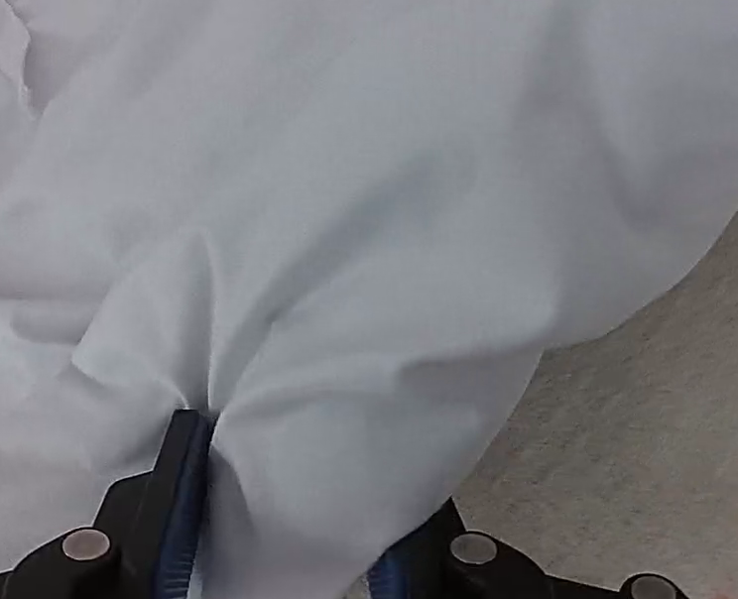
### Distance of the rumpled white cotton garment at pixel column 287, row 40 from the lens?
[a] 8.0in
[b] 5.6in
b

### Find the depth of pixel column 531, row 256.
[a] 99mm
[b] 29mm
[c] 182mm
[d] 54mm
a

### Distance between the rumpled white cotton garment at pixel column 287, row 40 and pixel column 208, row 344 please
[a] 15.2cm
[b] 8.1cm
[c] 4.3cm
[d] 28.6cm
b

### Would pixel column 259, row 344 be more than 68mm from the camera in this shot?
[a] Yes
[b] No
a

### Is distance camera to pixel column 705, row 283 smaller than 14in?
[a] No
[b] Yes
b

